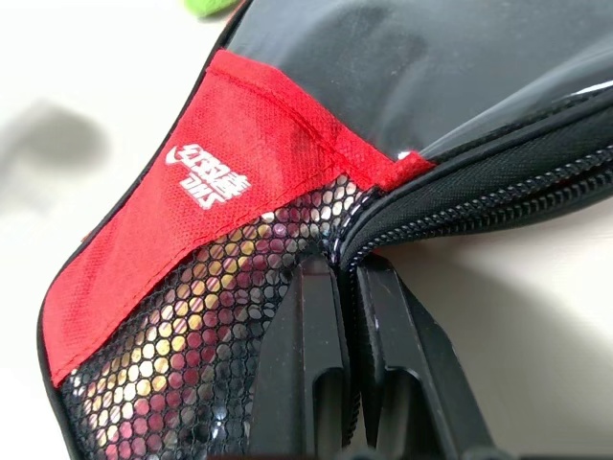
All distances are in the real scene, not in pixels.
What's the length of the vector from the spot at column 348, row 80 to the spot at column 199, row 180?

51 mm or so.

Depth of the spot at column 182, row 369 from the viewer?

I'd say 92 mm.

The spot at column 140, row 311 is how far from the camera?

I'd say 106 mm.

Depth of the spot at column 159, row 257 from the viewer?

It's 107 mm away.

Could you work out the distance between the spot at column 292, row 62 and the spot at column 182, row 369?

About 94 mm apart.

